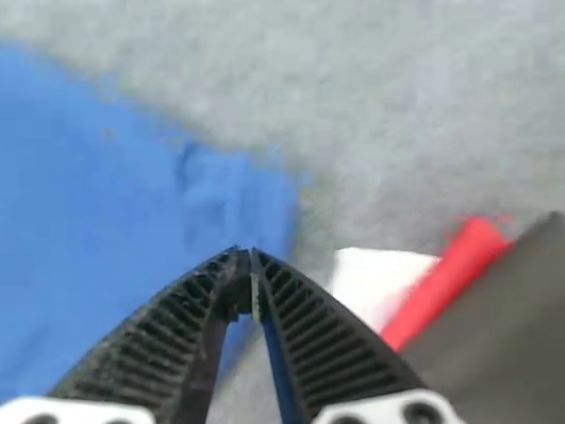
Input: What is the depth value of the white shirt seen at 370,272 (centimetres)? Number only.
Output: 19.7
Input: Does the gap between the lens and the red shirt seen at 450,272 exceed 40 cm?
Output: no
Input: Let me know whether pixel 478,222 is farther from the camera than 40 cm.
Output: no
